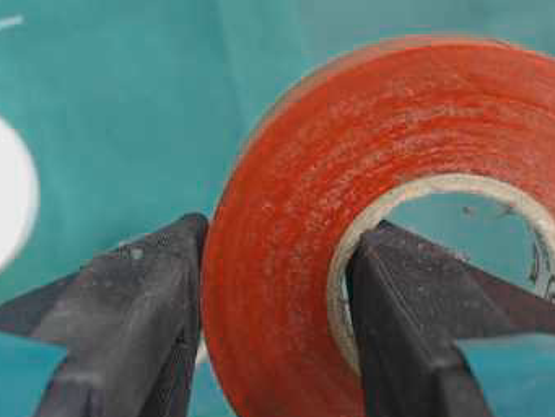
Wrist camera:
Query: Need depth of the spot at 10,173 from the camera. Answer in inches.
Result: Approximately 15.7 inches.
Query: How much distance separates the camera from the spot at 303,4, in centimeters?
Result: Approximately 42.6 centimeters.
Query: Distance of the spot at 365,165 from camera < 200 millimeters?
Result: Yes.
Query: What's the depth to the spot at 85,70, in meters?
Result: Approximately 0.421 meters.
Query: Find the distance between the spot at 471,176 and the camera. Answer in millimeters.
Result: Approximately 145 millimeters.
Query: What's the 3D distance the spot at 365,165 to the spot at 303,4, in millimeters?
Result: Approximately 293 millimeters.
